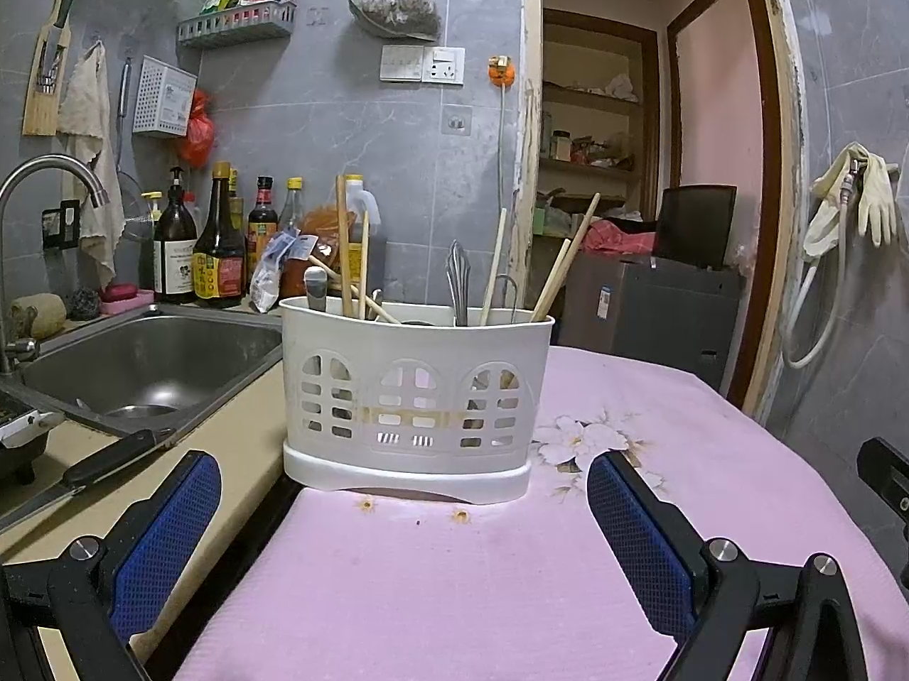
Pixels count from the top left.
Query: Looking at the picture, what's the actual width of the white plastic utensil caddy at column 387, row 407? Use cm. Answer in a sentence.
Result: The breadth of the white plastic utensil caddy at column 387, row 407 is about 17.2 cm.
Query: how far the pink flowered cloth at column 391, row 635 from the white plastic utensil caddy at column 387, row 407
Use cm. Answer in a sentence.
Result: distance from the pink flowered cloth at column 391, row 635 to the white plastic utensil caddy at column 387, row 407 is roughly 14.0 cm
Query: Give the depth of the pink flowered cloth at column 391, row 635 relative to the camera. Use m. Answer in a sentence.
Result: The distance between the lens and the pink flowered cloth at column 391, row 635 is 0.176 m.
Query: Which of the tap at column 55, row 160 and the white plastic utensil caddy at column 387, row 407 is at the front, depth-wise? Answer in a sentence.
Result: Checking the tap at column 55, row 160 against the white plastic utensil caddy at column 387, row 407, the one with less depth is the white plastic utensil caddy.
